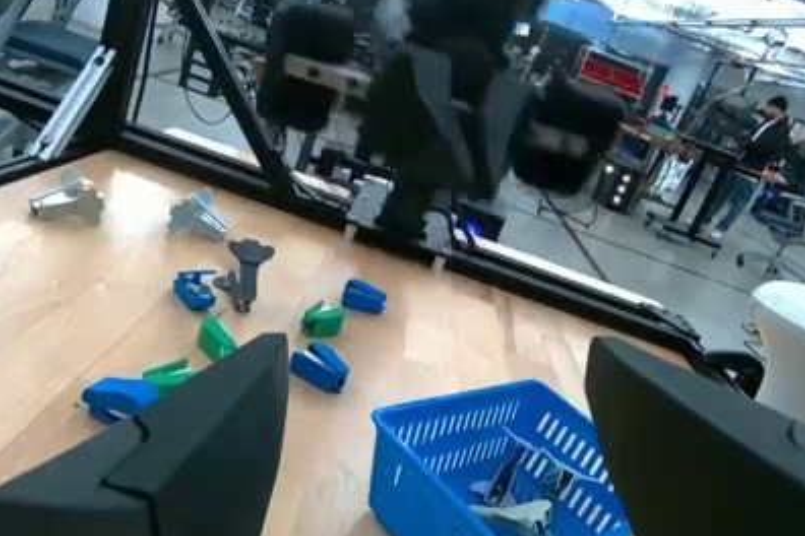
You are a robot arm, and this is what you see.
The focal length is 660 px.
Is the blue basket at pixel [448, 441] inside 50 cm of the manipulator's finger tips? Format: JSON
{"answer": true}
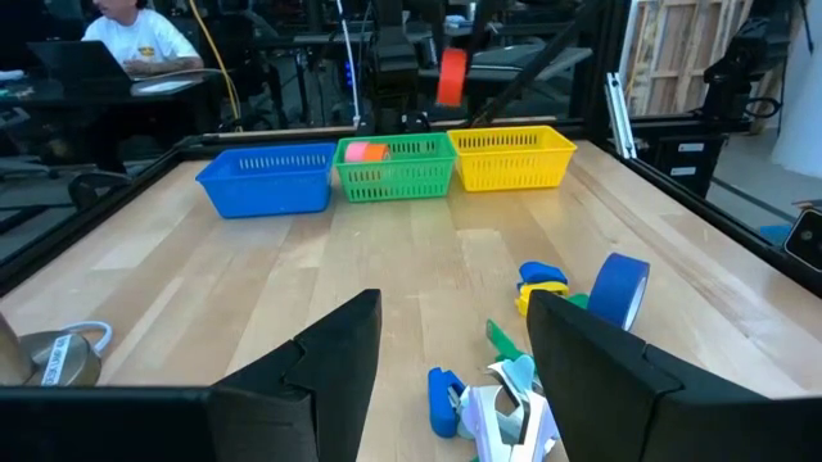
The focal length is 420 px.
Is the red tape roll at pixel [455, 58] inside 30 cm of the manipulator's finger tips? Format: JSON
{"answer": false}
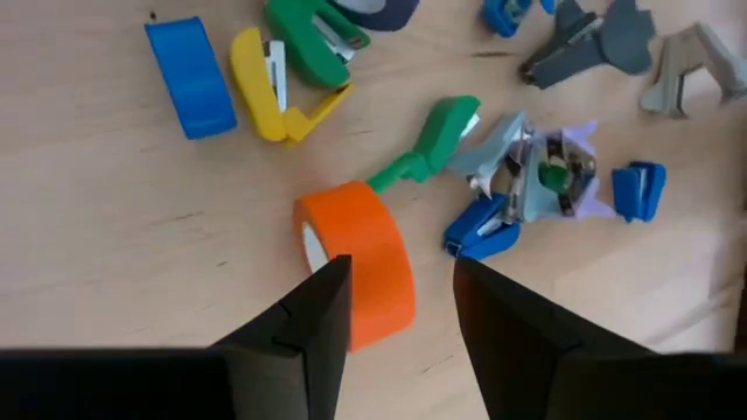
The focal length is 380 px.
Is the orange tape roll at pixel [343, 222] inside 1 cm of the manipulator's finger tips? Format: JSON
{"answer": false}
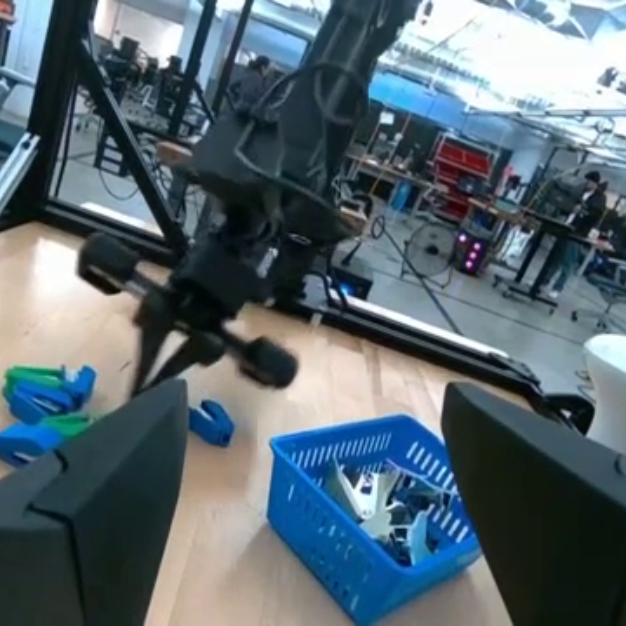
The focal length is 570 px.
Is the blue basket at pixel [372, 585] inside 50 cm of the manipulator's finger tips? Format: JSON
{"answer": true}
